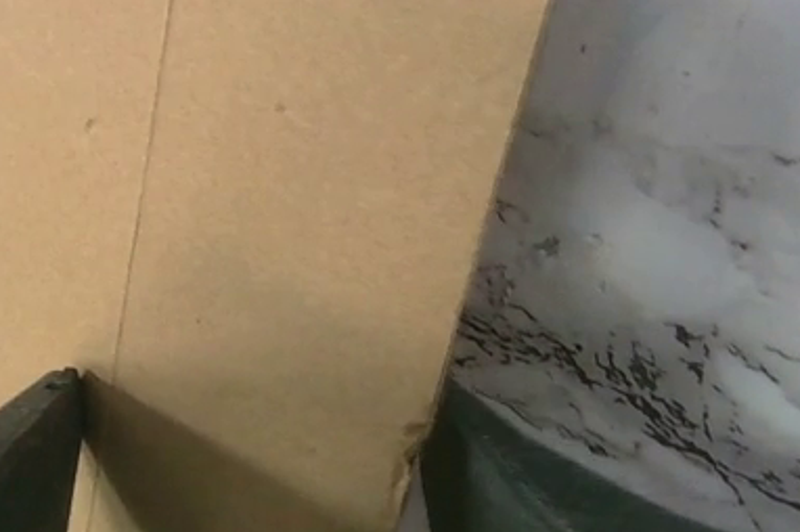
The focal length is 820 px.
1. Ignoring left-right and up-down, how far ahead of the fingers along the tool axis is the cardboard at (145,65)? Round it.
3 cm
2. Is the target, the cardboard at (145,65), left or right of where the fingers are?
Left
